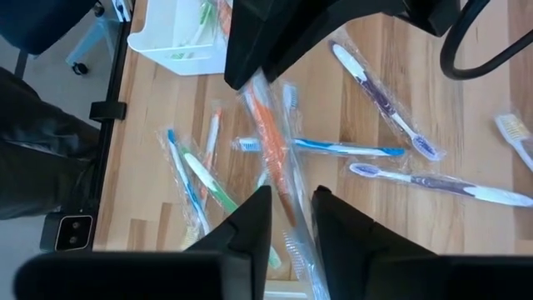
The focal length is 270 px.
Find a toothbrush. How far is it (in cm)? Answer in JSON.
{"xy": [420, 142], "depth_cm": 29.6}
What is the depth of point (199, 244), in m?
0.062
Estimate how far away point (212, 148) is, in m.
0.349
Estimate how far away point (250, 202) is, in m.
0.087
